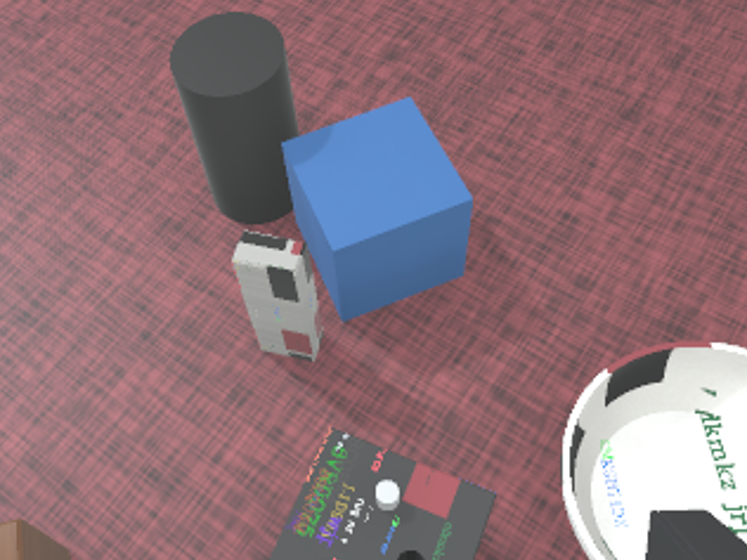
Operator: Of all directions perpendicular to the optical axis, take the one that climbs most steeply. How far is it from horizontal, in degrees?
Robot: 30
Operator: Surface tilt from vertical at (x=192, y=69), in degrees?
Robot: 90
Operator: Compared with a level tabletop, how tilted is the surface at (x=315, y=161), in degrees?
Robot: 0
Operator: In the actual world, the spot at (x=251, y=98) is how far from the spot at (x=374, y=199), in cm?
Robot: 5.1
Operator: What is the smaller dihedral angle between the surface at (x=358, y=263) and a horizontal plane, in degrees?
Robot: 90
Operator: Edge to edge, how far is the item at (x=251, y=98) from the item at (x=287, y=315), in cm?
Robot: 4.4
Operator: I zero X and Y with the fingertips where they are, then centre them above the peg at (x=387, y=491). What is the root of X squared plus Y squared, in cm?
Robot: 3.6
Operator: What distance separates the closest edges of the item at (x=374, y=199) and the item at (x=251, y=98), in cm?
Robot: 0.5
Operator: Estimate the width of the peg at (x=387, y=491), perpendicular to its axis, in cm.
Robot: 0.6
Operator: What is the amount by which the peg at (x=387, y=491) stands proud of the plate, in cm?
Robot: 0.7
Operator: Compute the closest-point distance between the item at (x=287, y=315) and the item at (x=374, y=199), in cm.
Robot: 0.8
